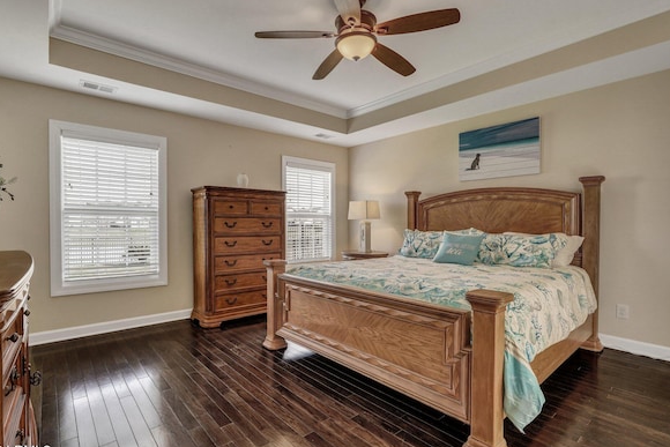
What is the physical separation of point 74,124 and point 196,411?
10.0 feet

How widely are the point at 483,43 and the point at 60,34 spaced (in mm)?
3583

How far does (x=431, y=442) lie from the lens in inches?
74.2

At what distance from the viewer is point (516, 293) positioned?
210 centimetres

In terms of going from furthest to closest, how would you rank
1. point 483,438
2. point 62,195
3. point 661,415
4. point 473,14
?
point 62,195 → point 473,14 → point 661,415 → point 483,438

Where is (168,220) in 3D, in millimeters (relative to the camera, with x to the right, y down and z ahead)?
(-1953, -38, 4077)

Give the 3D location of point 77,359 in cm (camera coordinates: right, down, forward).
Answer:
(-219, 116, 294)

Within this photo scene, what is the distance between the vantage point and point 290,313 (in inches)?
126

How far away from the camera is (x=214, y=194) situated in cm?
395

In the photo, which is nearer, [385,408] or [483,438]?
[483,438]

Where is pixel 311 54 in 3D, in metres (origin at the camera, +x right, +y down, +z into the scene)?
(-0.23, -1.61, 3.38)

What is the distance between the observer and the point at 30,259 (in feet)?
5.39

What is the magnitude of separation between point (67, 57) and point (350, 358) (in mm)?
3381

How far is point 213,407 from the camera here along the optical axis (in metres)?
2.22

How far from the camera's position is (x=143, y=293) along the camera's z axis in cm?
391

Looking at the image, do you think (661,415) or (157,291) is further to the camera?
(157,291)

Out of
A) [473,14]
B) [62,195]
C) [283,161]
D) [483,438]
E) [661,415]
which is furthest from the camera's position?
[283,161]

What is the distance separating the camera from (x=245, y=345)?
333cm

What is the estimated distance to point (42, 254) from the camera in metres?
3.32

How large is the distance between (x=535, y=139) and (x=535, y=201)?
0.67m

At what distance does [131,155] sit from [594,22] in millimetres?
4486

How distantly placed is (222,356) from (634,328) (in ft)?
12.1

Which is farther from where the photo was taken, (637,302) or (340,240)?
(340,240)
